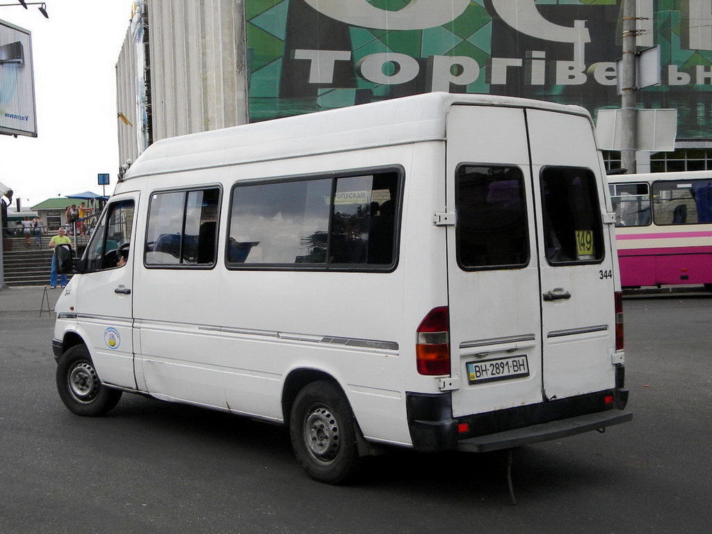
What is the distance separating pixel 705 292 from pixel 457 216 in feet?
62.5

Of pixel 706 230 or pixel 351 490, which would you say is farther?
pixel 706 230

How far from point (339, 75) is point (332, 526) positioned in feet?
97.2

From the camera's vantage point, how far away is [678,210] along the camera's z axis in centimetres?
2022

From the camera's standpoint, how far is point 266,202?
6559 millimetres

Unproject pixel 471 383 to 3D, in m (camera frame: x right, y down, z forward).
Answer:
(0.72, 0.73, 5.45)

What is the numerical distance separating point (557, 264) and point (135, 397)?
17.7ft

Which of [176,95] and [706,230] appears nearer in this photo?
[706,230]

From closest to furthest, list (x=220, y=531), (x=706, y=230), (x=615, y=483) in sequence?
1. (x=220, y=531)
2. (x=615, y=483)
3. (x=706, y=230)

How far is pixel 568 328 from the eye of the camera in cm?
601

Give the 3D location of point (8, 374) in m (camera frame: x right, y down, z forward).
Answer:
(-4.29, 1.33, 10.75)

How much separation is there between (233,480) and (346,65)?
94.3ft

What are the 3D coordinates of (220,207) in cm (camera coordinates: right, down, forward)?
(-108, -48, 695)

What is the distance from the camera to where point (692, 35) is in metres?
34.6

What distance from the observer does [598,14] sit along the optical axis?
34500 mm

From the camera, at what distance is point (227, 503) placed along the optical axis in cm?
563

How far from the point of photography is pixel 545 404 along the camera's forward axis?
19.2ft

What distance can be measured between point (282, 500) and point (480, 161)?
8.38 ft

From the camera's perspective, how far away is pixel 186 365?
714 cm

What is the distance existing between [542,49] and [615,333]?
3005 cm

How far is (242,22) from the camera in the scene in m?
34.6

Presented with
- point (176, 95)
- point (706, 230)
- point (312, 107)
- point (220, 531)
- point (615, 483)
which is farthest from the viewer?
point (176, 95)

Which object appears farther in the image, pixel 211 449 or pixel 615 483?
pixel 211 449
